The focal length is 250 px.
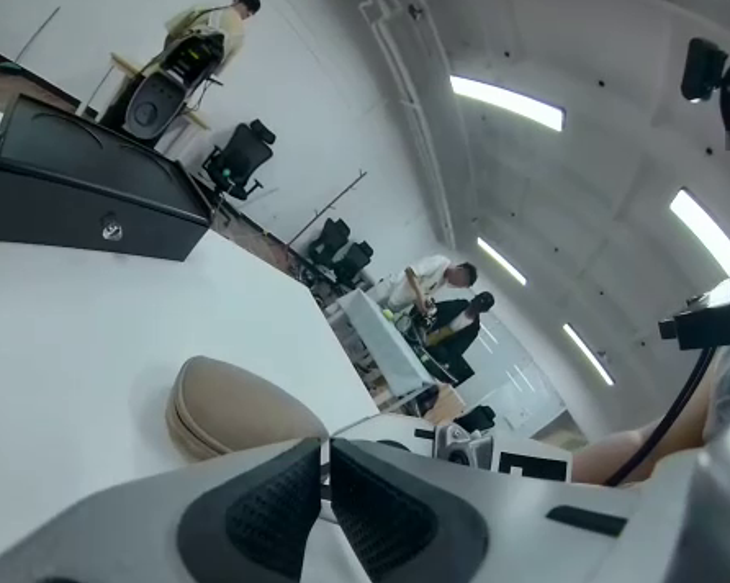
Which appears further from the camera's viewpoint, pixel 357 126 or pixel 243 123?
pixel 357 126

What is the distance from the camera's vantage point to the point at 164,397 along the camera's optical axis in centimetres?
14.0

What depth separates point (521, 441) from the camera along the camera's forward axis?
0.461 feet

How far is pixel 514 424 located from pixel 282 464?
17.171 ft

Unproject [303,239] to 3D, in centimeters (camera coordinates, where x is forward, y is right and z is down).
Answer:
(387.5, -96.9, -84.5)

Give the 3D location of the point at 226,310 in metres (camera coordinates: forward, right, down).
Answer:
(0.294, -0.182, 0.023)

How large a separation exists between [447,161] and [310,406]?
4582 mm

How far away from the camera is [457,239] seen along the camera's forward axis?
545.7cm

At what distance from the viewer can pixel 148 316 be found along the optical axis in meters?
0.173

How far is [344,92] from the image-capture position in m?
2.761

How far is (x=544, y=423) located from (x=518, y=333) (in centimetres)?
172.0

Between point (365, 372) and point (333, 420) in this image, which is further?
point (365, 372)

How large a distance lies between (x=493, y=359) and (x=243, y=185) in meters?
4.931

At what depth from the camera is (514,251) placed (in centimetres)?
476.9

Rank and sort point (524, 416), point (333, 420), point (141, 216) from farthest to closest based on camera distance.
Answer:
point (524, 416)
point (333, 420)
point (141, 216)

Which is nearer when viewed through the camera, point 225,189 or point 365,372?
point 225,189

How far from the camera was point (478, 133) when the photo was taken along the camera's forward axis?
3443 millimetres

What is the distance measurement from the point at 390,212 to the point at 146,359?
4.799m

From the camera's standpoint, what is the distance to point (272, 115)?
2.498 metres

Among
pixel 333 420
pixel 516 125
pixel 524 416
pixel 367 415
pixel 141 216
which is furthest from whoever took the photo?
pixel 524 416

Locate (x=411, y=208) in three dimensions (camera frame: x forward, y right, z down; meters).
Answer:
(4.888, 0.941, -1.641)

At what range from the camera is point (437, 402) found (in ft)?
12.380

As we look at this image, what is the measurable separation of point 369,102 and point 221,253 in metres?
3.662
